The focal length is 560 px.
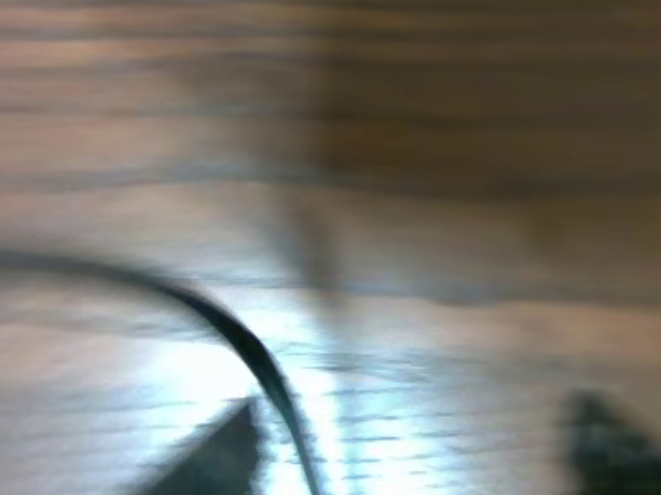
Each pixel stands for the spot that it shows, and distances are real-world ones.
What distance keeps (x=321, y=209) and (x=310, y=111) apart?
0.89 inches

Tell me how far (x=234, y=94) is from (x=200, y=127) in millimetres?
11

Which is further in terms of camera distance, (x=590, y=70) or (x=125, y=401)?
(x=125, y=401)

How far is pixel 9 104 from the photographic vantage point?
134 millimetres

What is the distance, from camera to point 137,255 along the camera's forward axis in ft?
0.456

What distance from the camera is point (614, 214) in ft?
0.420

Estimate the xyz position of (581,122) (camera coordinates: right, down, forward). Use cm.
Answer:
(5.9, -3.0, 12.4)

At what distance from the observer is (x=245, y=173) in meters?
0.133

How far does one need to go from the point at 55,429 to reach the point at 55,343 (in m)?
0.023

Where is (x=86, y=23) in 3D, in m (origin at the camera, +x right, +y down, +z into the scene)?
(-0.053, -0.049, 0.129)

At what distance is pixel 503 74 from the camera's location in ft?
0.406

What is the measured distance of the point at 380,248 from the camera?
0.440 ft

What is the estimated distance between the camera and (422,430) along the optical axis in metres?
0.143

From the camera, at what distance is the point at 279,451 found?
0.147m

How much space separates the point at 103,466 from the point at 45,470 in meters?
0.015

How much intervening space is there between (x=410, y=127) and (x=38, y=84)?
84 mm

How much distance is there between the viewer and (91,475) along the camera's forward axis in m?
0.152

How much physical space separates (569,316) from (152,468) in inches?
4.51

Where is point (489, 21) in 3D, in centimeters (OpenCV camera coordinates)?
(3.6, -5.1, 12.2)
